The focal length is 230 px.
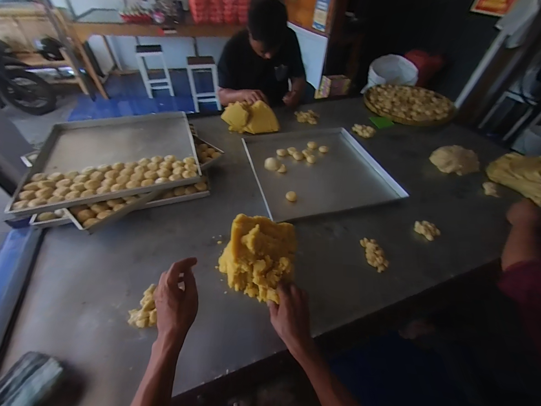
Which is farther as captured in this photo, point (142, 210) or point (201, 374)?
point (142, 210)

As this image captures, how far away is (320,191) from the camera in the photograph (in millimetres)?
907

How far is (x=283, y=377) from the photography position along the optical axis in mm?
532

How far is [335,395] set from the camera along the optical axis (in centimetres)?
38.5

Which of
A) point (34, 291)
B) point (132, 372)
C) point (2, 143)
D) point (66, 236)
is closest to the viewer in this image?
point (132, 372)

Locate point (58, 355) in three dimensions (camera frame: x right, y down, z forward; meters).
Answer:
(-0.437, 0.314, 0.468)

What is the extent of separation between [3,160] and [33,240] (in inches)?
45.73

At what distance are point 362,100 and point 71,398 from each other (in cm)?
162.4

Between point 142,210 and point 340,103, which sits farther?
point 340,103

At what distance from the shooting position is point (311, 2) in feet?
6.979

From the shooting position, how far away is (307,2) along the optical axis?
2177 mm

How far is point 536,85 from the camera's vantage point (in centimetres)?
164.1

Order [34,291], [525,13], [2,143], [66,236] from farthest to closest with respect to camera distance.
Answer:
[525,13] > [2,143] > [66,236] > [34,291]

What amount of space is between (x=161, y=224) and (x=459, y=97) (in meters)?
2.794

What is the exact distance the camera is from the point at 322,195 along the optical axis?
89.8 cm

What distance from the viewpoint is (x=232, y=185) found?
0.818 meters

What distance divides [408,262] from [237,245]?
0.453 meters

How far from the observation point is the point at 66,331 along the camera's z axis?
1.649 feet

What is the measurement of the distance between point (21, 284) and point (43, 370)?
0.243 m

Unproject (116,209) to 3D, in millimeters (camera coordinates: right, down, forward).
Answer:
(-459, 18, 678)

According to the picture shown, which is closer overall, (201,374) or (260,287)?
(201,374)

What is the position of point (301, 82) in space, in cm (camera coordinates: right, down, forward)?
(18.7, -72.0, 135.9)

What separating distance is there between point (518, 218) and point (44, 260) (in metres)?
1.339
